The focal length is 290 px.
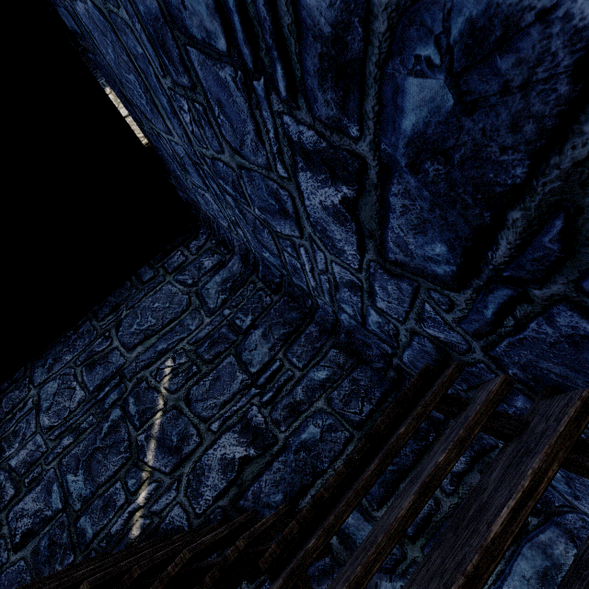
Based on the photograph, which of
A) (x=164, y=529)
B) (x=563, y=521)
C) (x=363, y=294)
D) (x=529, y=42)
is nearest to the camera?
(x=529, y=42)

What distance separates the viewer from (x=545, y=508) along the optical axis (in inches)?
112

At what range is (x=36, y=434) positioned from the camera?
442 cm

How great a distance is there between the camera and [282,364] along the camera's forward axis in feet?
13.7

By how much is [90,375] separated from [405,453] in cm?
474

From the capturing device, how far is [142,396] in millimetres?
4367

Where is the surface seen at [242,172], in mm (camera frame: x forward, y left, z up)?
(2576, 455, 1067)

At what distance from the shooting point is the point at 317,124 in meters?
1.43

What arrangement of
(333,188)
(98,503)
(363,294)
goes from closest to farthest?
(333,188) → (363,294) → (98,503)

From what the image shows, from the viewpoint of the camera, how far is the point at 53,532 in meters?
3.76

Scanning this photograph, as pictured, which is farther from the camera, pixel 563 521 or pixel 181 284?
pixel 181 284

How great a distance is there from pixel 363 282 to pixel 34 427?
5.41 meters

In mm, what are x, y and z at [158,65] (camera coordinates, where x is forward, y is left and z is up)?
(2258, 1041, 1753)

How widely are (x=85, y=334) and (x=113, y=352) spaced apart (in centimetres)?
76

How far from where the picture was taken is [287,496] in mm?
3445

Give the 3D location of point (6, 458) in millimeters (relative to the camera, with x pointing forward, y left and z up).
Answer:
(4336, 4234, -2419)

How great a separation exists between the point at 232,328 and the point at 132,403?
1.80m

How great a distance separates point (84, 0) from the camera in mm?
2395

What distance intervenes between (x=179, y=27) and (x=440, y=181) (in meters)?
1.74

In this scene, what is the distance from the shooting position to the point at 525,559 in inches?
112

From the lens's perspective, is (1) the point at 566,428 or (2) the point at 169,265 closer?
(1) the point at 566,428

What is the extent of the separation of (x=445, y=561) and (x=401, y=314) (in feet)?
4.80

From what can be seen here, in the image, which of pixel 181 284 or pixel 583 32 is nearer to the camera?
pixel 583 32
